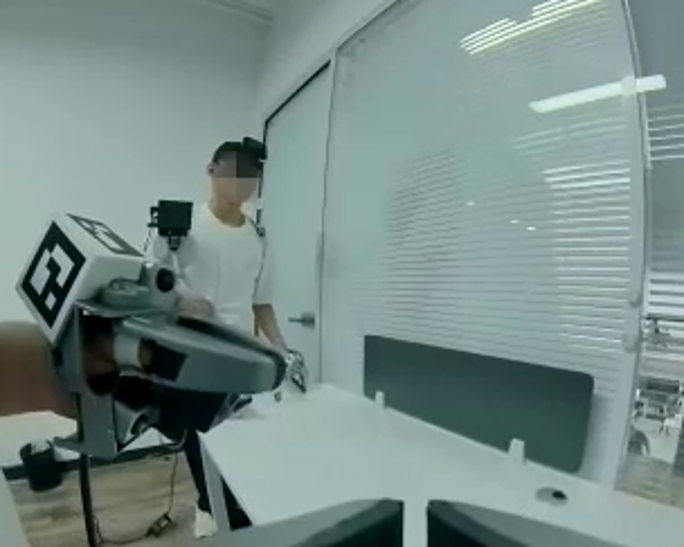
distance camera to the spot at (361, 485)	0.61 m
farther of the spot at (127, 415) and the spot at (154, 496)	The spot at (154, 496)
the spot at (399, 106)/the spot at (241, 237) closer to camera	The spot at (399, 106)
the spot at (115, 214) distance from lens	2.09 m
est. distance the spot at (361, 485) to the spot at (115, 214)	2.24 m
the spot at (345, 30) camera distance	1.57 m
